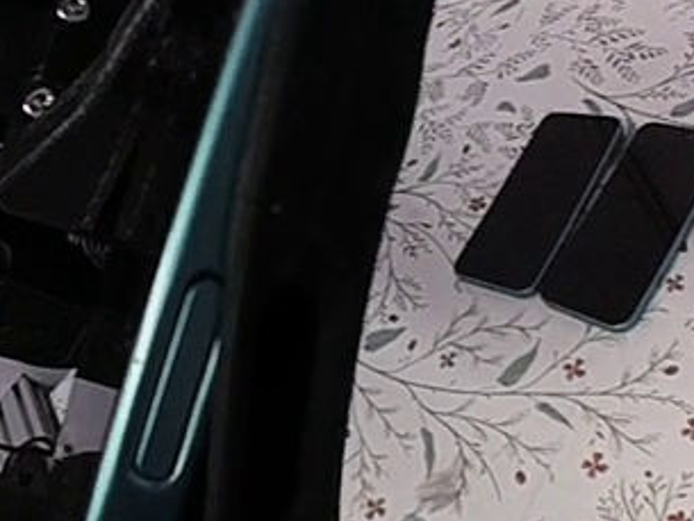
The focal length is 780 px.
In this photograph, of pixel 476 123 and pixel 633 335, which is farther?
pixel 476 123

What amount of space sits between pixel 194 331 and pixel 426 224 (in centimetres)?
52.3

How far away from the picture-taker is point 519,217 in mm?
510

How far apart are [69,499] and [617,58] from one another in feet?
1.84

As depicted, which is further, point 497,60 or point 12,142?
point 497,60

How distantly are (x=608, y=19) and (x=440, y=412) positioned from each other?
351mm

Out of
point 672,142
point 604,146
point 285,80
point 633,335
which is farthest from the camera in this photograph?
point 604,146

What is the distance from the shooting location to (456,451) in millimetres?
439

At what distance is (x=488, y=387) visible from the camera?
454 mm

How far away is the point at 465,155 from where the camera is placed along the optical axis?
594 mm

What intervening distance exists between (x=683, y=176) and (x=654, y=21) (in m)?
0.18

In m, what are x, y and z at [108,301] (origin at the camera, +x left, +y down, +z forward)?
(0.088, 0.016, 0.279)

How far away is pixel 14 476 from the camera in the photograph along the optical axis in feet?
2.03

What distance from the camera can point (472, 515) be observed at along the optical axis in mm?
406

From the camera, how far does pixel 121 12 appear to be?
14.1cm

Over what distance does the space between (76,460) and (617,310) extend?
458 millimetres

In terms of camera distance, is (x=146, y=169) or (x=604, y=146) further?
(x=604, y=146)

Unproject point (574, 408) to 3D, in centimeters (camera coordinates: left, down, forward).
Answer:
(-12.5, 8.2, 41.2)

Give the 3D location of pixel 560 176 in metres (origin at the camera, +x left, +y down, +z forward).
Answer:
(-0.144, -0.055, 0.509)

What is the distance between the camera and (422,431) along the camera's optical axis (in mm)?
461

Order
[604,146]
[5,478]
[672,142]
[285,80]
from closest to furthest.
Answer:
[285,80] → [672,142] → [604,146] → [5,478]

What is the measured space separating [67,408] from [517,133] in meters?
0.47

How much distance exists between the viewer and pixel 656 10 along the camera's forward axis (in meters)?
0.56
